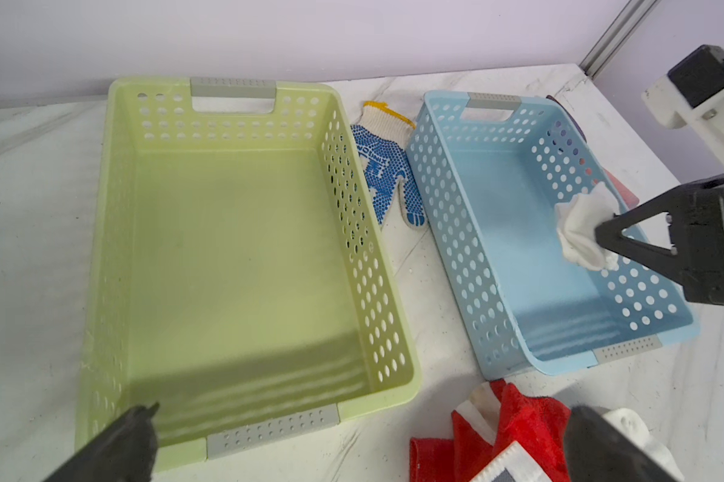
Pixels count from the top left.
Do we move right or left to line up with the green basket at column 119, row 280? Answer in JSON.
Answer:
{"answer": "left"}
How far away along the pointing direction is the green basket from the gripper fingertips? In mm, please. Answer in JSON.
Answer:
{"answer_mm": 188}
